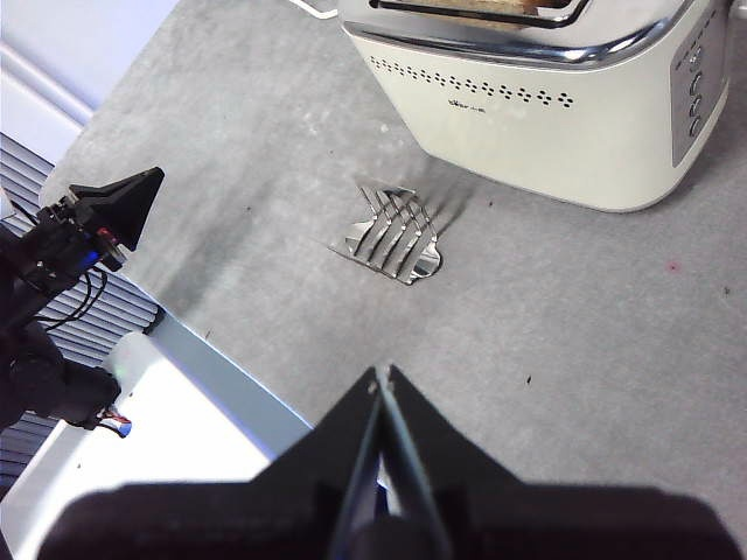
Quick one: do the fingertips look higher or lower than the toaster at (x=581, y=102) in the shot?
Lower
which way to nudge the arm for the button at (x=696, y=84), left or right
Right
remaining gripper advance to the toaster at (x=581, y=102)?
21.6 cm
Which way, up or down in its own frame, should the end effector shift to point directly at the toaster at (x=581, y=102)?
Up
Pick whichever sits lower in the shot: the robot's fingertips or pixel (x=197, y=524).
Pixel (x=197, y=524)
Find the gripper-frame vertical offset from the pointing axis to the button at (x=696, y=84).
Up 6.6 cm
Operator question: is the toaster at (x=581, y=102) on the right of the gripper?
Yes
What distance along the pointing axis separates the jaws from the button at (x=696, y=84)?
23.5 cm
